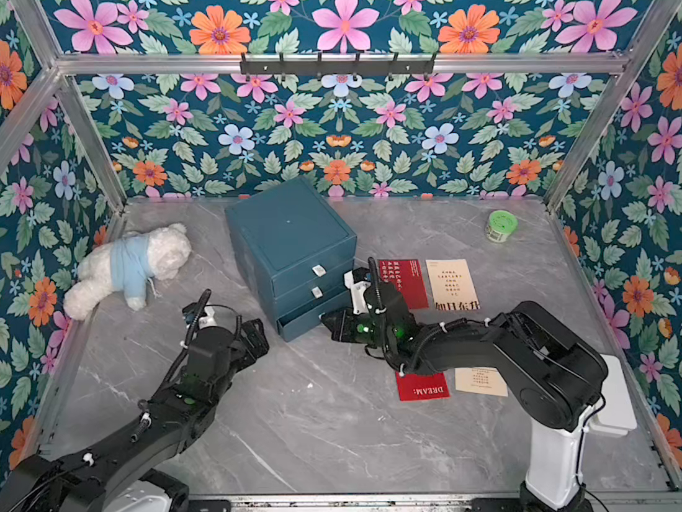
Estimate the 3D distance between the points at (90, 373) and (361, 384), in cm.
54.9
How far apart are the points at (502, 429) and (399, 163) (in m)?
0.66
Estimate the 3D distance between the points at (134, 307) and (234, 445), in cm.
36.9
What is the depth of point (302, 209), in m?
0.90
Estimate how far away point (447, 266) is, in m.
1.09
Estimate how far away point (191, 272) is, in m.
1.08
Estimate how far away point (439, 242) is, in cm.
114.0
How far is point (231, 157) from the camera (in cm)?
115.4
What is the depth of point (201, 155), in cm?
114.9
